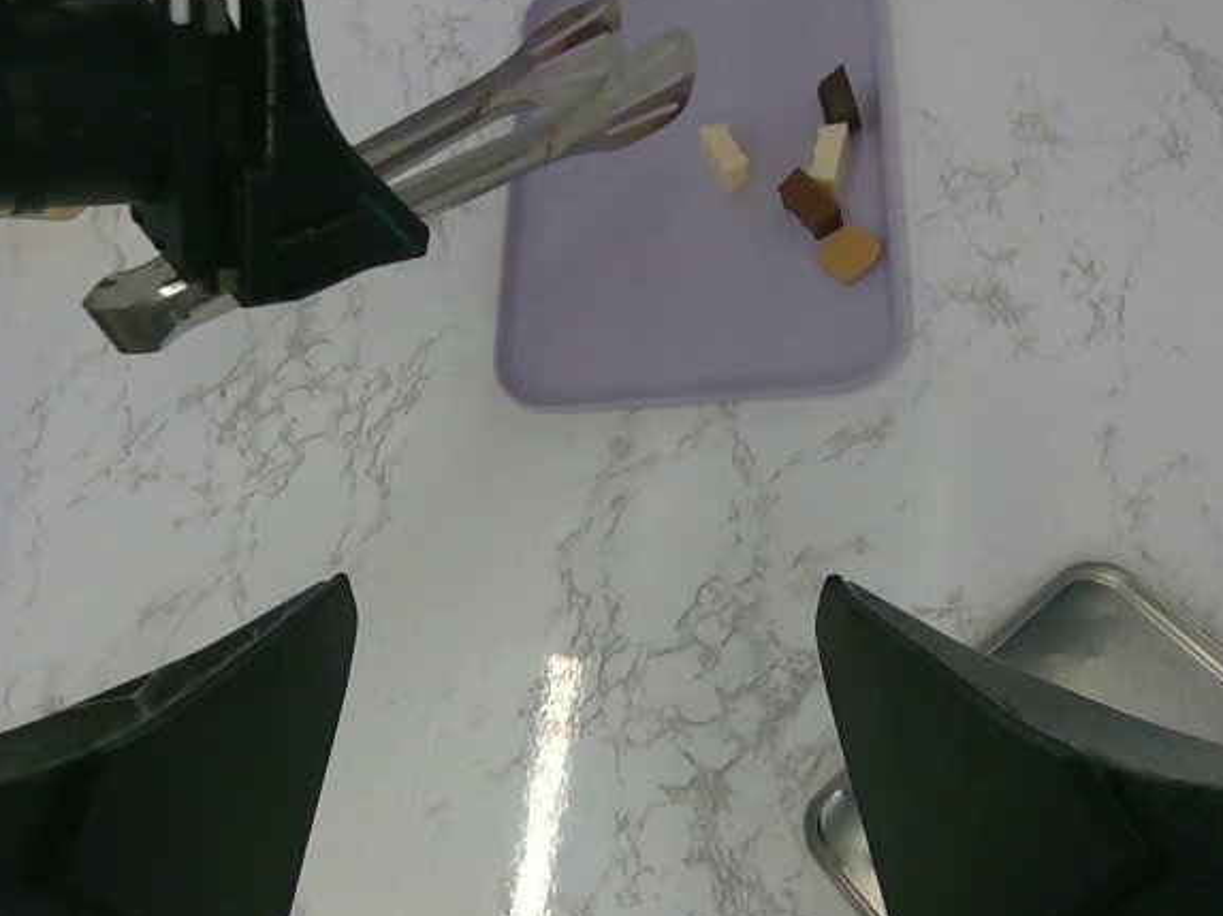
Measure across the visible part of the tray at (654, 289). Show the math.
True size: about 22.8 cm
Edges: (513, 190), (899, 190)
Apparent size = 899 - 513 = 386 px
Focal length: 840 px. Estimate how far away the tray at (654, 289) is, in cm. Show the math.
Distance from the camera = focal length * true size / apparent size = 840 * 22.8 / 386 = 49.6 cm
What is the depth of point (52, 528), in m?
0.566
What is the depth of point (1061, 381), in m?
0.398
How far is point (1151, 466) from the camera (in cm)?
37.6
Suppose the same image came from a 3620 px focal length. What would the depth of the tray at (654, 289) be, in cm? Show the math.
Distance from the camera = focal length * true size / apparent size = 3620 * 22.8 / 386 = 213.8 cm
